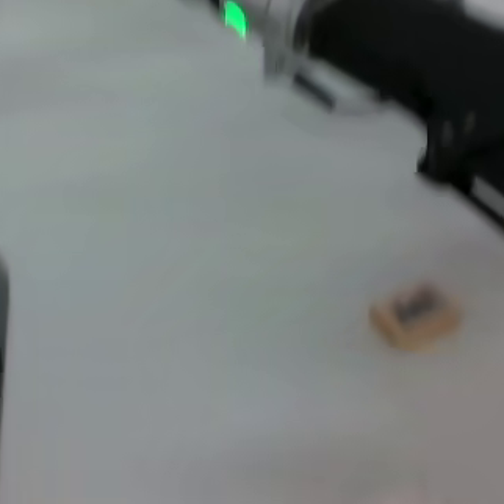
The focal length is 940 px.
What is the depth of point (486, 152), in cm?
35.5
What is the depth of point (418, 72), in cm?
36.8
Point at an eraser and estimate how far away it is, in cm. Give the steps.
Position in the image: (414, 318)
Endpoints: (379, 332), (454, 304)
Span in pixels = √((454 - 379)² + (332 - 304)²) = 80 px
Actual span ≈ 3.4 cm
Distance = focal length · actual span / span in pixels = 940 · 3.4 / 80 = 40.0 cm
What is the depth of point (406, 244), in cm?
45.7
